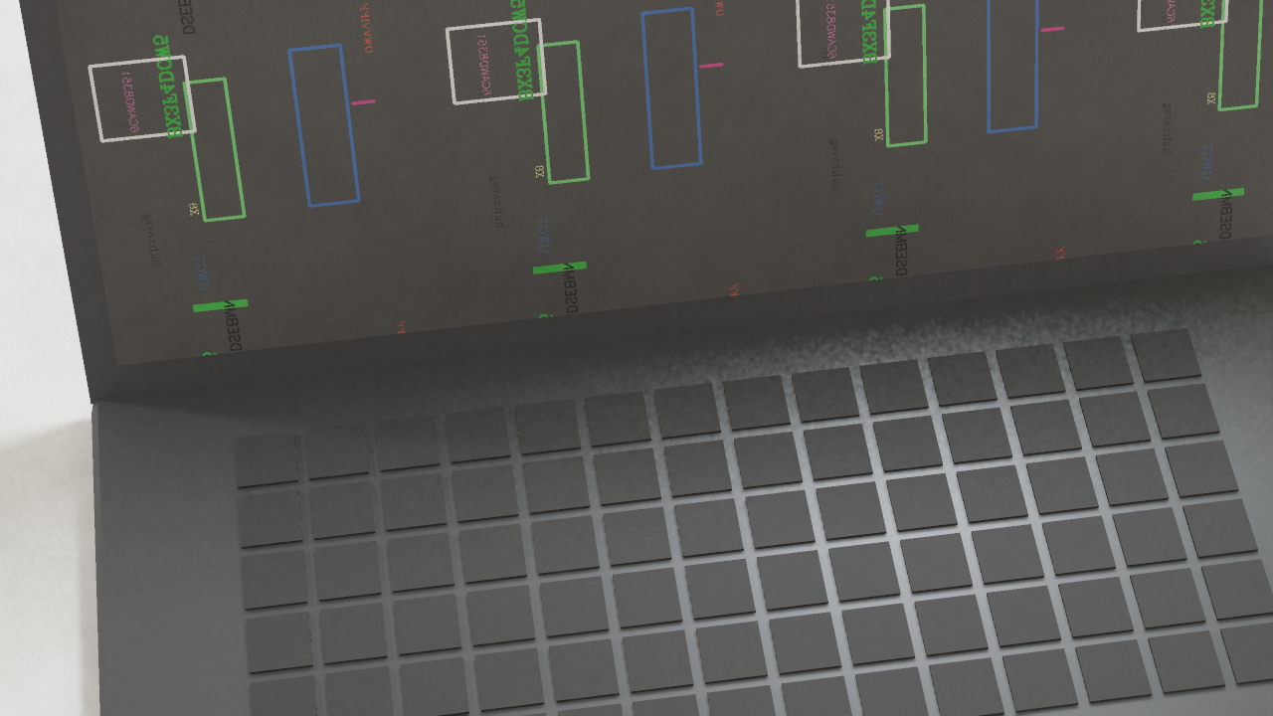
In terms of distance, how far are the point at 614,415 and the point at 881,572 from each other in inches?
3.38

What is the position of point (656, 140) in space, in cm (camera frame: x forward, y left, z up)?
(73.9, -0.5, 5.8)

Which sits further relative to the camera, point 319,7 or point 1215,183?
point 1215,183

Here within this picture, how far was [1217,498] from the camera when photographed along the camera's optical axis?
0.734 meters

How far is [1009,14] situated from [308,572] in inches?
9.30

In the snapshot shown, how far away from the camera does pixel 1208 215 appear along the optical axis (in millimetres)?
770

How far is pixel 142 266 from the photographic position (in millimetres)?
737

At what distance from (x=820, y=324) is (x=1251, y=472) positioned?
12.3cm

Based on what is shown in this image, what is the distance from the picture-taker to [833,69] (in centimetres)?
73.6

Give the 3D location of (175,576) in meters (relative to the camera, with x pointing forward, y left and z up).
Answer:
(0.721, 0.120, -0.057)

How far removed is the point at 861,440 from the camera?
0.744 meters

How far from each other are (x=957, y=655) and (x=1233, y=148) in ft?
0.546

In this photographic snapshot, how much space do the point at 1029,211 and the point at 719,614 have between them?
14.6cm

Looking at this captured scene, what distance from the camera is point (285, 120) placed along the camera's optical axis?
2.373 feet

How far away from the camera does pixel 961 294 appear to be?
77.3 cm

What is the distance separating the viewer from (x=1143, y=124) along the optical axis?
75.5cm

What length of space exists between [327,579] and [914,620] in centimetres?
15.2

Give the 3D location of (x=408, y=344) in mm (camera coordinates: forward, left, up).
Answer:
(759, 62, 4)

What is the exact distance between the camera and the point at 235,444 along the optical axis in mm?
744
